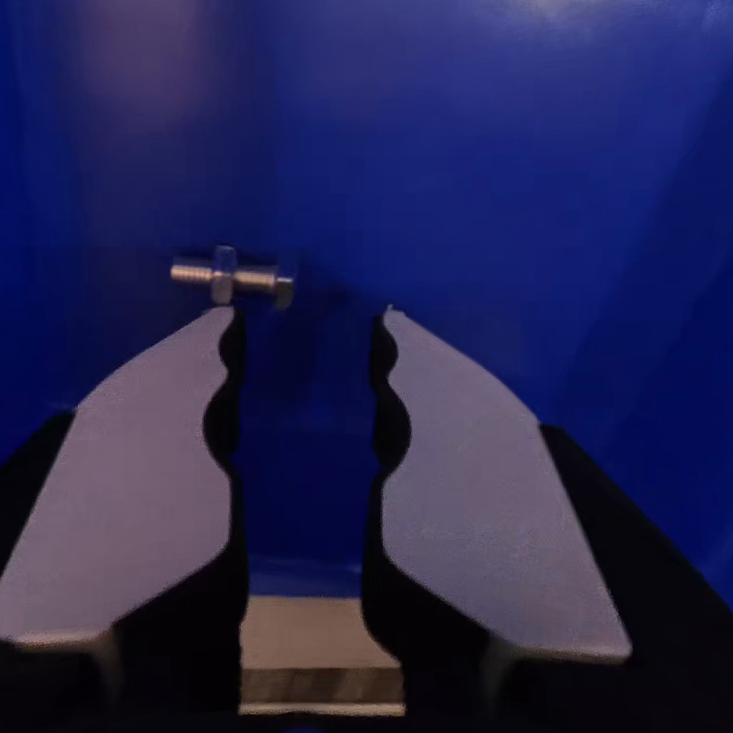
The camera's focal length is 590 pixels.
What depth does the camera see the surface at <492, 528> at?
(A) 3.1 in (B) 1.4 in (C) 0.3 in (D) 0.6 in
A
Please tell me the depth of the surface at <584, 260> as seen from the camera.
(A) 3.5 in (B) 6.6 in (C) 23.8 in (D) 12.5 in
B
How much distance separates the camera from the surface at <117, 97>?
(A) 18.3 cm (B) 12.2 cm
B
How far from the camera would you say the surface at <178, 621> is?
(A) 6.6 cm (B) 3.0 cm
A
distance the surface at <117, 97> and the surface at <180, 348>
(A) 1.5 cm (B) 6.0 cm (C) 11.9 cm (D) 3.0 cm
B
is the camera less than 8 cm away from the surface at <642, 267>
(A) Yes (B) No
B
